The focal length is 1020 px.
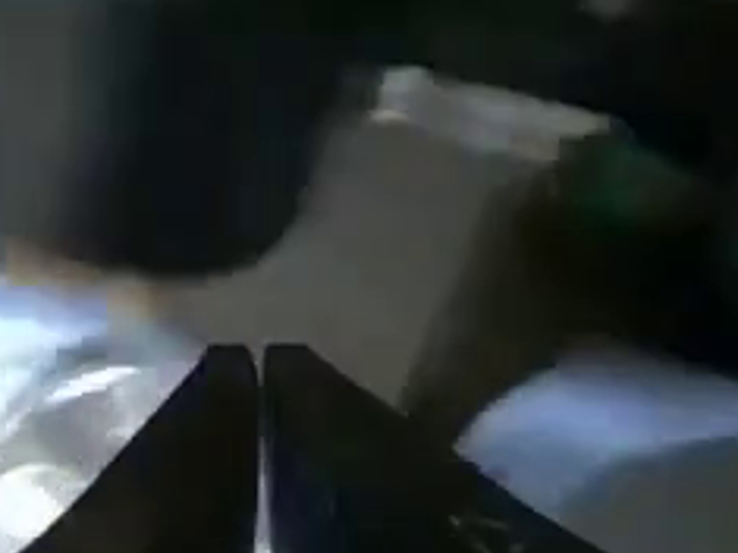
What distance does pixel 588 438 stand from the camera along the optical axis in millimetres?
114

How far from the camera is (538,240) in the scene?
0.12 m

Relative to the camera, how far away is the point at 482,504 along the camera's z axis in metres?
0.07

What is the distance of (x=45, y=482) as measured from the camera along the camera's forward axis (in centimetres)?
12.1

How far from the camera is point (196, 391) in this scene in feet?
0.30

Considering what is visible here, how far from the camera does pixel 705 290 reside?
10.8 cm

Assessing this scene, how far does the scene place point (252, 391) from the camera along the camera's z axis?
0.09m

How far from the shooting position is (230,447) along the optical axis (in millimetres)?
80

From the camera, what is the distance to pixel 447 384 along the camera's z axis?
128 mm
